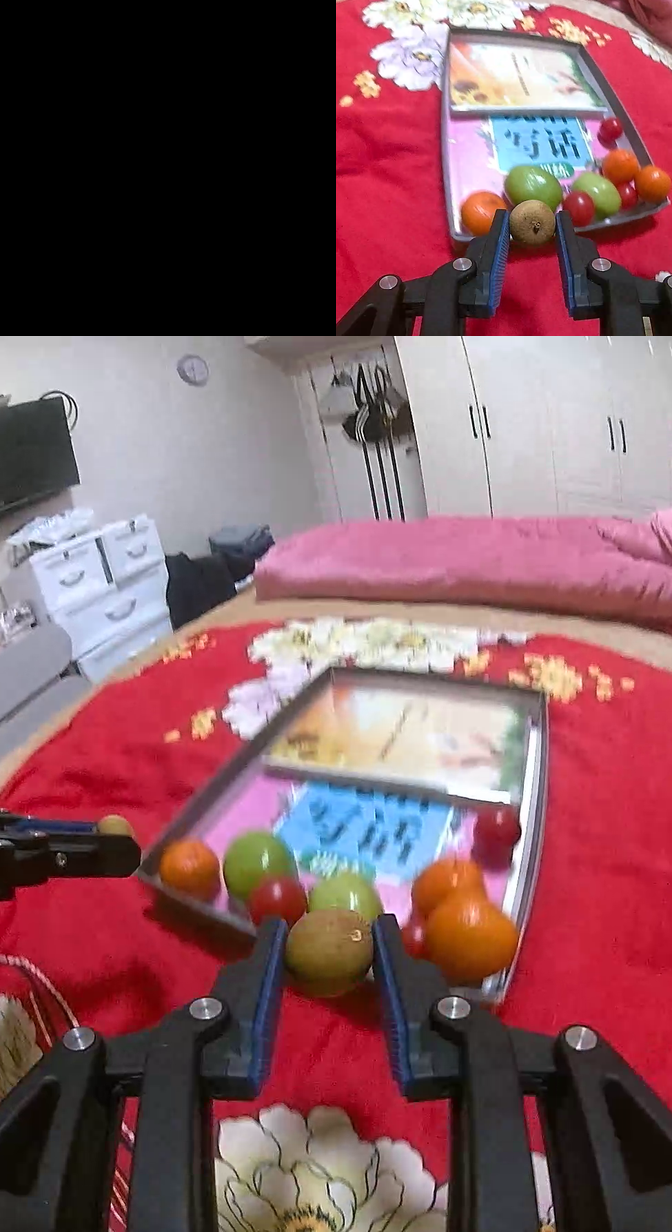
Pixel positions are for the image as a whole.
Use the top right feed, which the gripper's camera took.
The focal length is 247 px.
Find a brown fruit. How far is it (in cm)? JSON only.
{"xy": [532, 222], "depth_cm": 10.9}
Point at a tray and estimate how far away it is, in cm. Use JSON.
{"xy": [618, 110], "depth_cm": 32.2}
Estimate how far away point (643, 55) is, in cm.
47.5
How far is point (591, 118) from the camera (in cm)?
32.5
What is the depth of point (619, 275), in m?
0.071
